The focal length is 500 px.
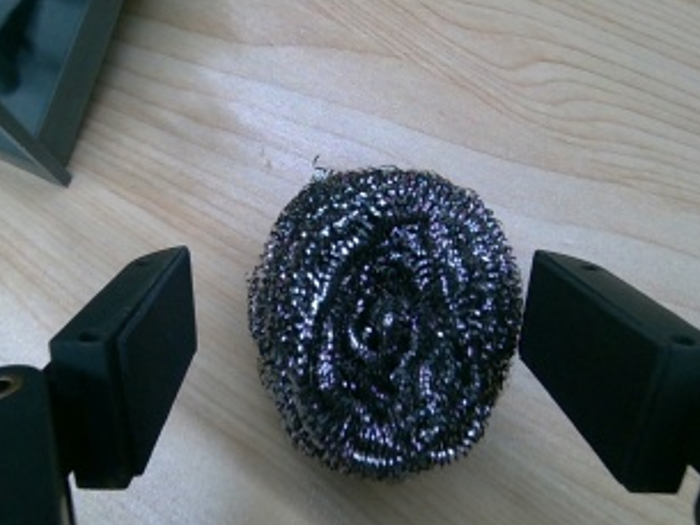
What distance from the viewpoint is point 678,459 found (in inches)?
2.87

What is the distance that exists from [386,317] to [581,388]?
0.037m

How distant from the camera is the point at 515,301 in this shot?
3.54 inches

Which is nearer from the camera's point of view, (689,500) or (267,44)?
(689,500)

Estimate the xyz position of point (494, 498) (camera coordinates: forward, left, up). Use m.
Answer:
(0.133, -0.038, -0.062)

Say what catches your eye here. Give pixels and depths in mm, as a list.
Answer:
- steel-wool scourer (384, 322): 103 mm

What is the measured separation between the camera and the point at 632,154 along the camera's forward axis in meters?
0.161

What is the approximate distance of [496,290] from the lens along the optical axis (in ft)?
0.338

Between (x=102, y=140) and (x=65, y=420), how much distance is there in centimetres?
10.8

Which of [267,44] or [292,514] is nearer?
[292,514]

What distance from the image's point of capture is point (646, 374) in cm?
7.1

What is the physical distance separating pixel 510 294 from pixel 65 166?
0.420ft

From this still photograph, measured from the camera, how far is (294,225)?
0.087 metres

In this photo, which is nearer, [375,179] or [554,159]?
[375,179]

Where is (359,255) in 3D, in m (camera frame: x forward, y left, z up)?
(0.101, -0.002, 0.001)

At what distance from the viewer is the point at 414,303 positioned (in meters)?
0.104

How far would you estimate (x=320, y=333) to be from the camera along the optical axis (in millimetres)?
99

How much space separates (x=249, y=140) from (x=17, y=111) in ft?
0.206
